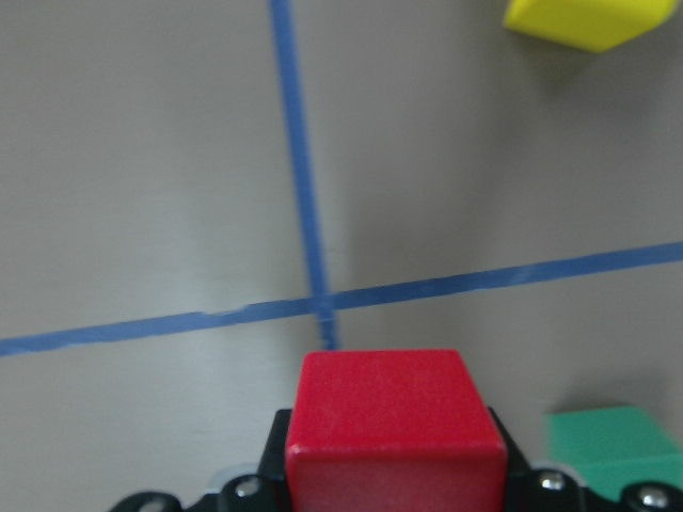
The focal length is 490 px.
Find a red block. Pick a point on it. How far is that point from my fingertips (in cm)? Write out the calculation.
Where the fingertips would meet: at (382, 435), depth ≈ 16.0 cm
Red block: at (395, 432), depth ≈ 11.3 cm
Forward = object depth - fingertip depth = 11.3 - 16.0 = -4.7 cm
Right of the fingertips ≈ -0.1 cm
Down from the fingertips ≈ -1.7 cm
Total distance = √(forward² + right² + down²) = √((-4.7)² + (-0.1)² + (-1.7)²) = 5.0 cm
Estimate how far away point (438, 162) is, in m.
0.247
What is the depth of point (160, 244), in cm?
25.9
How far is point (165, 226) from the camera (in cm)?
25.7
